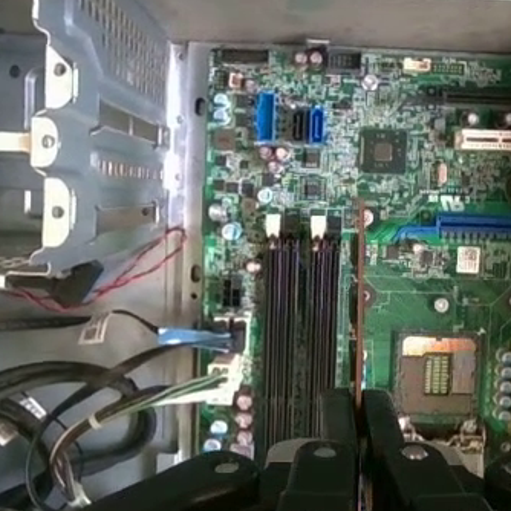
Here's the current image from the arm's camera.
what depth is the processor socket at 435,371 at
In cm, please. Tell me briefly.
From the viewpoint of this photo, the processor socket at 435,371 is 30.6cm away.
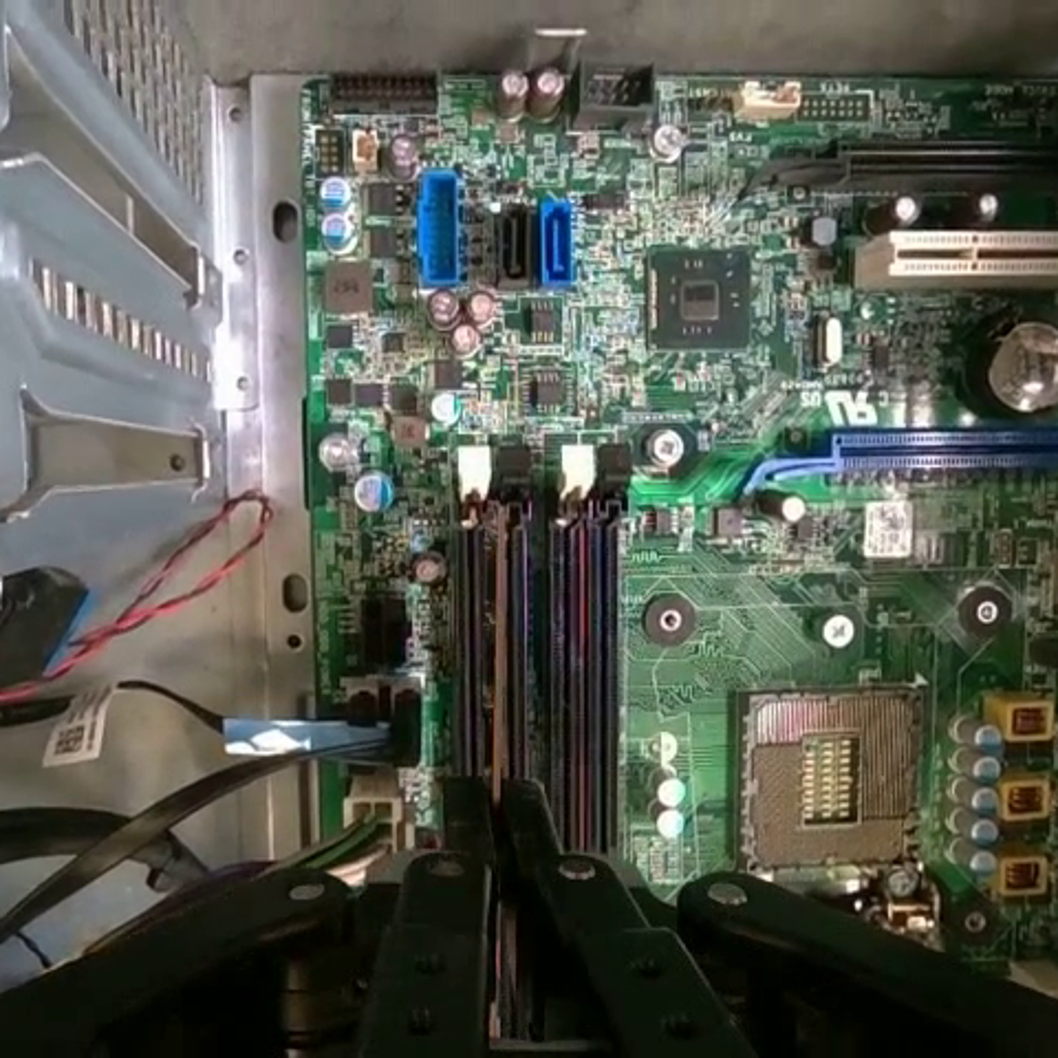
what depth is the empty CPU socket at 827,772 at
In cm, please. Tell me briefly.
From the viewpoint of this photo, the empty CPU socket at 827,772 is 20.3cm away.
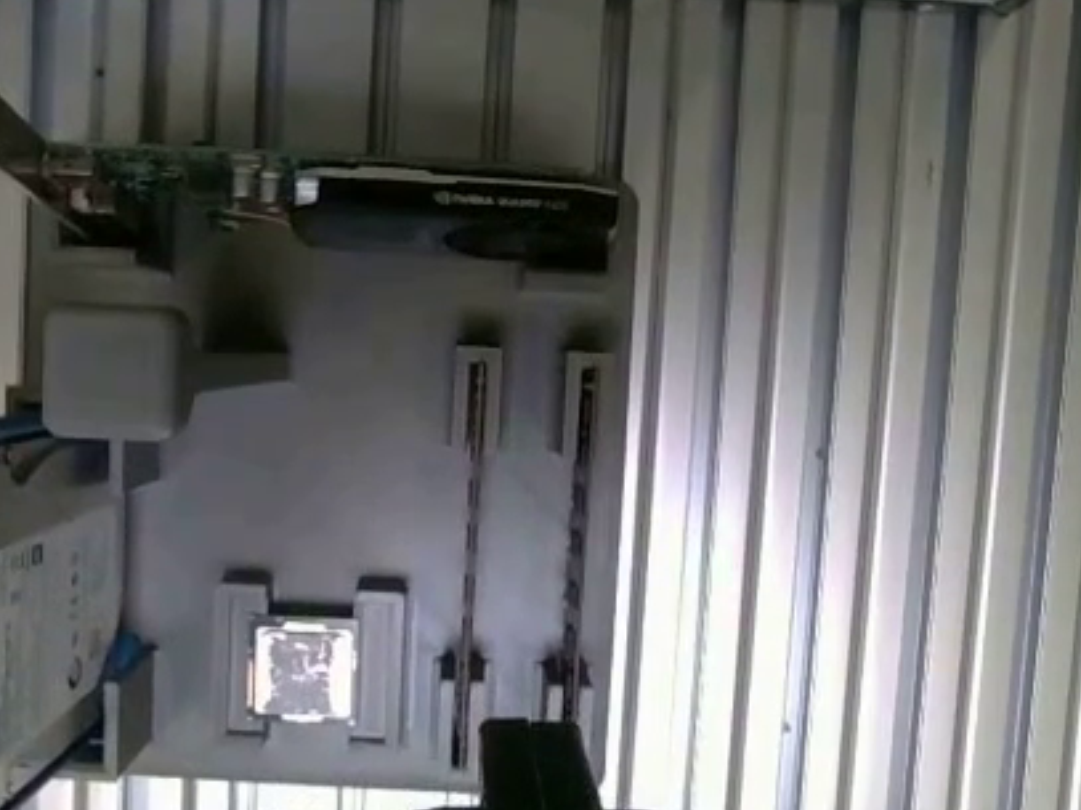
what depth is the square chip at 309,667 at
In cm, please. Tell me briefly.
From the viewpoint of this photo, the square chip at 309,667 is 35.5cm away.
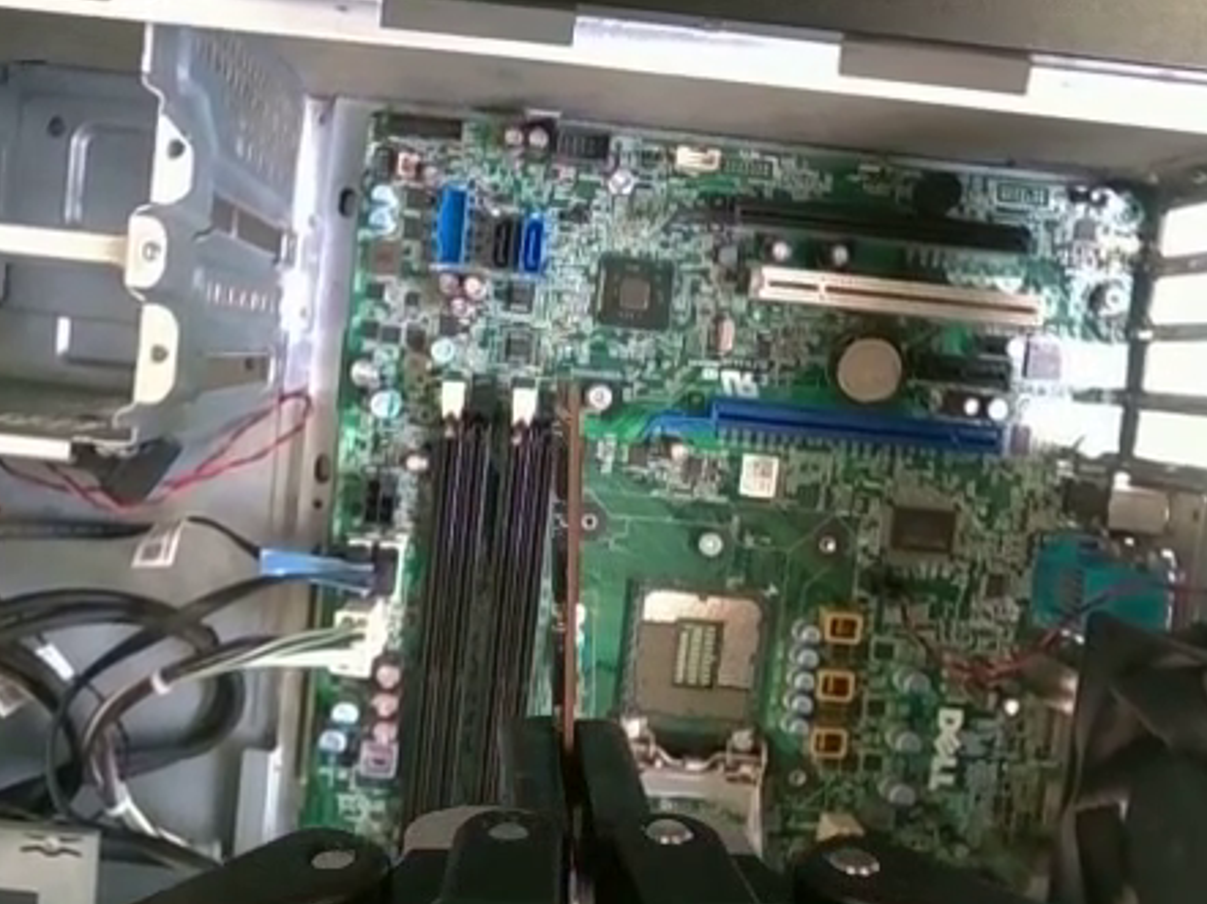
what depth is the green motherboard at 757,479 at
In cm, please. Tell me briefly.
From the viewpoint of this photo, the green motherboard at 757,479 is 33.9cm away.
